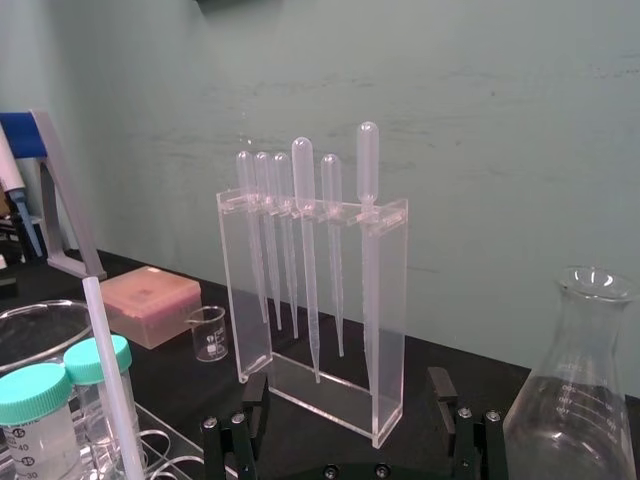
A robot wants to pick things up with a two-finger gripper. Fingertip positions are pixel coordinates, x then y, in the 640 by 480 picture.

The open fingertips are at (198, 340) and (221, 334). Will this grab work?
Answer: No

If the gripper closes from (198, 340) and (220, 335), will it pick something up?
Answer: No

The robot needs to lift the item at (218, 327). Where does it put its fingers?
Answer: [[181, 343], [237, 331]]

